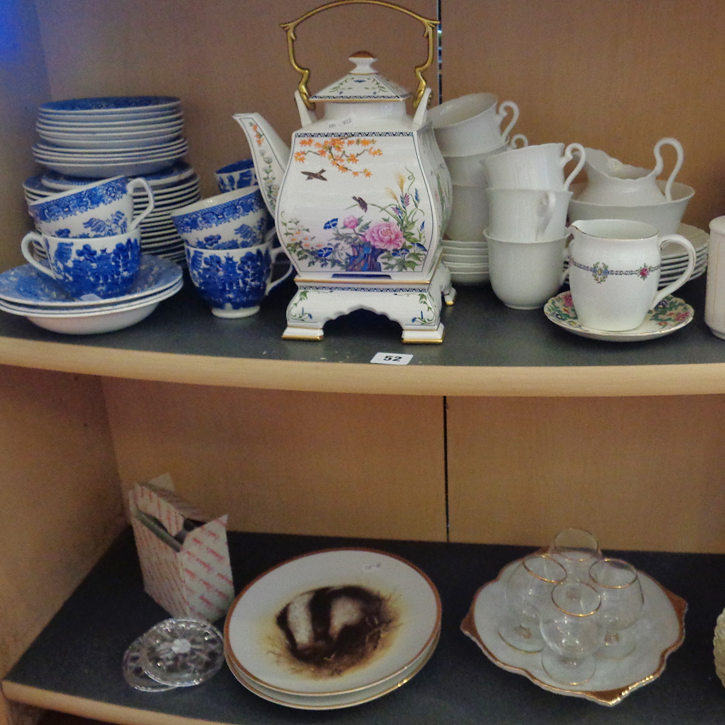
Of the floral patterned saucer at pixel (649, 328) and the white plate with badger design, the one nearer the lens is the floral patterned saucer.
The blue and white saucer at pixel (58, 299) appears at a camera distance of 1.21 m.
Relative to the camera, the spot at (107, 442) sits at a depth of 1.57 m.
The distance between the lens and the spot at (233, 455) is 1.56 m.
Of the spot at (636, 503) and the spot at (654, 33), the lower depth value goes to the spot at (654, 33).
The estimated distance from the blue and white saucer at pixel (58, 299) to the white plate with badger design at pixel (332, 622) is 0.49 m.
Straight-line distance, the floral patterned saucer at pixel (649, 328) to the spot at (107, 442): 0.78 m.
